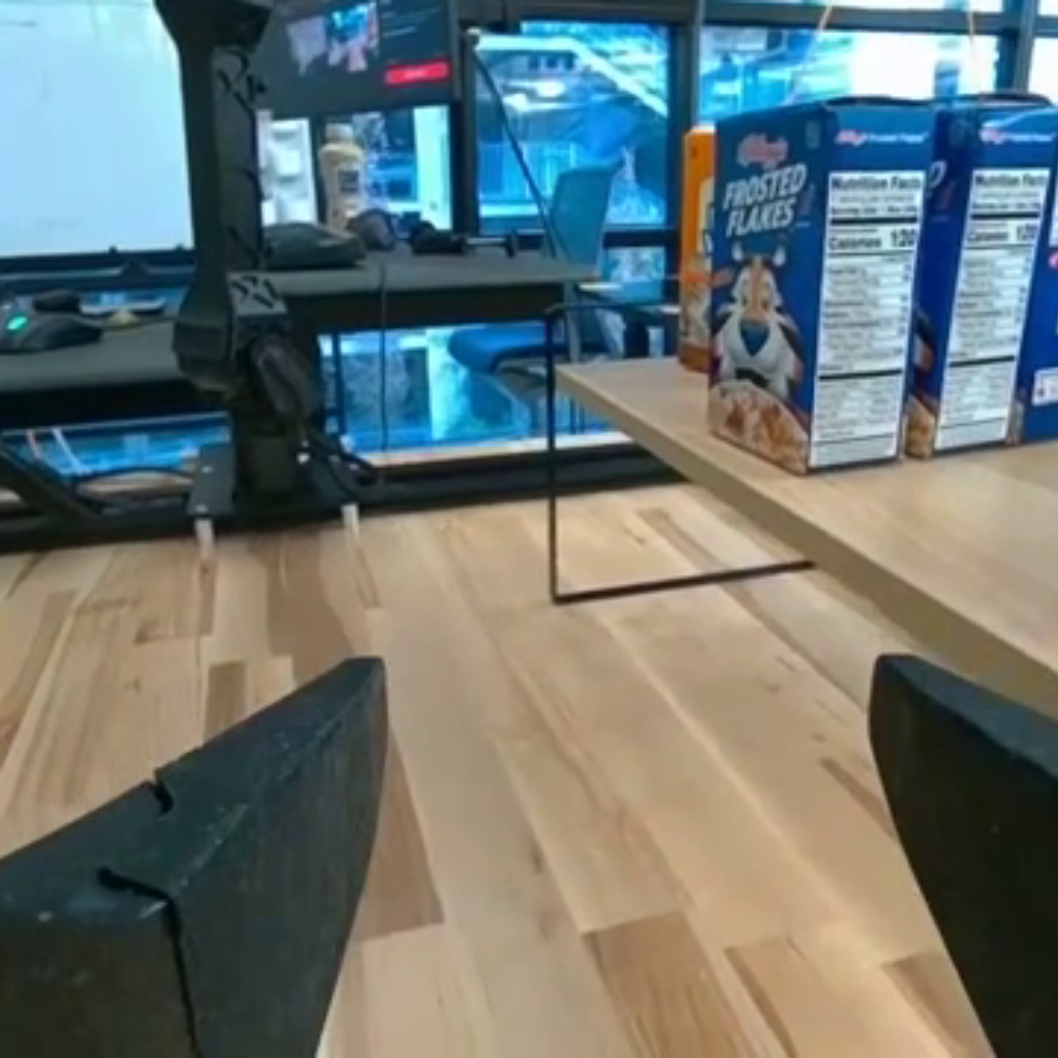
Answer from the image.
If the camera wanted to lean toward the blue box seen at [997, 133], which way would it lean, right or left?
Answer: right
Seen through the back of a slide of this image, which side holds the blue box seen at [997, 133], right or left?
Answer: left
